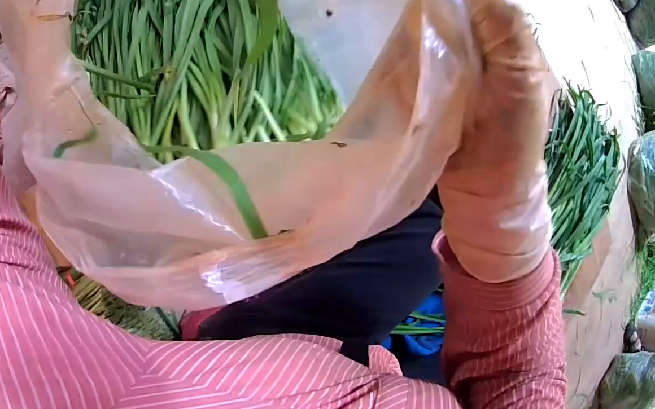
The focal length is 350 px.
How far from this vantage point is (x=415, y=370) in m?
0.425

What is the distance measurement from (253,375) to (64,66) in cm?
29.3

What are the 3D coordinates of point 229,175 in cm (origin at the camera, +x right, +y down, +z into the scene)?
(-5.0, -1.5, 17.1)

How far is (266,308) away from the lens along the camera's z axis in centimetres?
38.1

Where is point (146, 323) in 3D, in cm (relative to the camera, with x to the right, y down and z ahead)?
(-37.0, 26.3, 63.3)

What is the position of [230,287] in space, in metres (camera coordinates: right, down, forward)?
(-0.051, 0.045, 0.177)

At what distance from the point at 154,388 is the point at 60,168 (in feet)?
0.492

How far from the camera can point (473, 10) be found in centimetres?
10.0

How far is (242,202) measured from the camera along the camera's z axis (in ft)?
0.569

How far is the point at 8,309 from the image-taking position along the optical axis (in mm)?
132

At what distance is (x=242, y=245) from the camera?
178mm

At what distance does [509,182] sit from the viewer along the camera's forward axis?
134 mm

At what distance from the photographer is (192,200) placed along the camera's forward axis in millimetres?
169

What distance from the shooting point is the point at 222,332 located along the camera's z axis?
0.391 m

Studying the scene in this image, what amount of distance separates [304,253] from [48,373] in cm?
15.7
